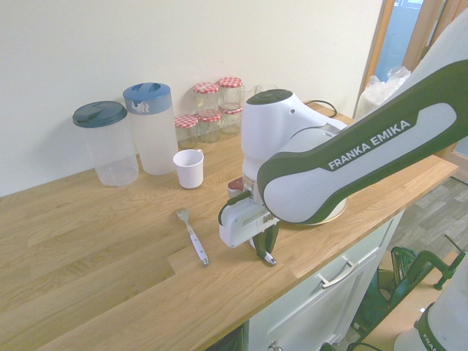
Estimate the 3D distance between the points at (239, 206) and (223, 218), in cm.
3.4
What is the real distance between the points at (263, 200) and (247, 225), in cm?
5.7
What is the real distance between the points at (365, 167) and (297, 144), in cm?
9.7
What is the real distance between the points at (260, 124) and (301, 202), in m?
0.136
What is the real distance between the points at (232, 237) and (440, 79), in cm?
35.9
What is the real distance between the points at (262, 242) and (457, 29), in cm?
43.4
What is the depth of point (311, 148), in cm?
33.7
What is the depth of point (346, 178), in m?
0.301
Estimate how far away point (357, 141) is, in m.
0.280
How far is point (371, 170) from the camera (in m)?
0.288
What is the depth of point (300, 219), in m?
0.345
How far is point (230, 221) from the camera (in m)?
0.476
